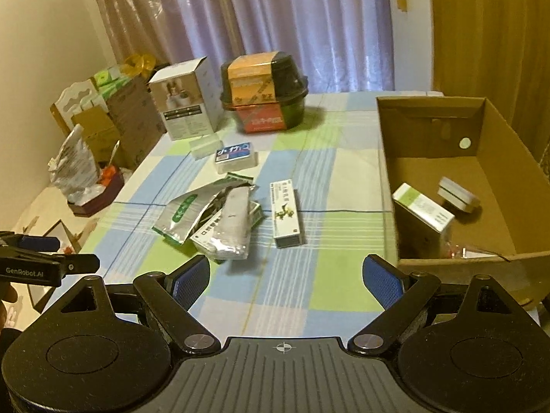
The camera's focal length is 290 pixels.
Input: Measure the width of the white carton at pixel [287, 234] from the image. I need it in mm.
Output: 38
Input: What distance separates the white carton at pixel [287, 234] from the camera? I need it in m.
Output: 0.408
